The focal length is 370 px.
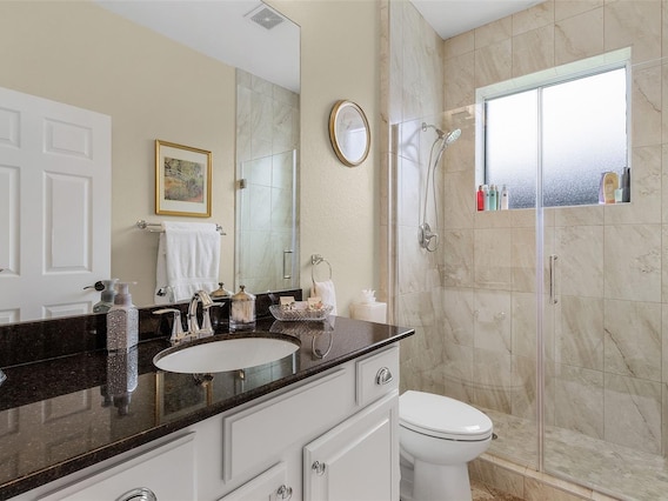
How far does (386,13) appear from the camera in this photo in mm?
2163

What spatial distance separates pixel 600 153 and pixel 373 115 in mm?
1444

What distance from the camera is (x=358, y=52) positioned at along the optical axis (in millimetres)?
2024

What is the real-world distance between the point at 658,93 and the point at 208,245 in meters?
2.45

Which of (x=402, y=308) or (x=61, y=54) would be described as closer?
(x=61, y=54)

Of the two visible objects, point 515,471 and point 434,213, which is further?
point 434,213

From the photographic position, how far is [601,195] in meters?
2.25

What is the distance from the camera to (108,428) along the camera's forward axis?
0.58 meters

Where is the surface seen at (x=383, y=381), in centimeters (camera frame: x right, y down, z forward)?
(16, 42, 120)

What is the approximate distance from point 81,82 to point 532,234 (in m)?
2.35

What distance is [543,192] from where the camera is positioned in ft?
7.40

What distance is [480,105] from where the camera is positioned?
2686 mm

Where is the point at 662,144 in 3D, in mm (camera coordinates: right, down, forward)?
(1770, -573, 2036)

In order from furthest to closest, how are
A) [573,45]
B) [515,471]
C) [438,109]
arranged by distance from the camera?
1. [438,109]
2. [573,45]
3. [515,471]

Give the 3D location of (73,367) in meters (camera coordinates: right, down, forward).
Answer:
(-0.62, 0.28, 0.88)

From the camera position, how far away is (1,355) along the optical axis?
87 centimetres

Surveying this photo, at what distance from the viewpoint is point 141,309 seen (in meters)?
1.13

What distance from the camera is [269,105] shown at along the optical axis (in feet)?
5.10

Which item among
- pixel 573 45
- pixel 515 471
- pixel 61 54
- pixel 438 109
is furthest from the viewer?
pixel 438 109

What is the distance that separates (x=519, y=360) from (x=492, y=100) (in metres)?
1.81

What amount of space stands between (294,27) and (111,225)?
120 cm

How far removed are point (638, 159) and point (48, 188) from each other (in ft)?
8.92

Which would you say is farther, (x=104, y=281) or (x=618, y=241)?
(x=618, y=241)
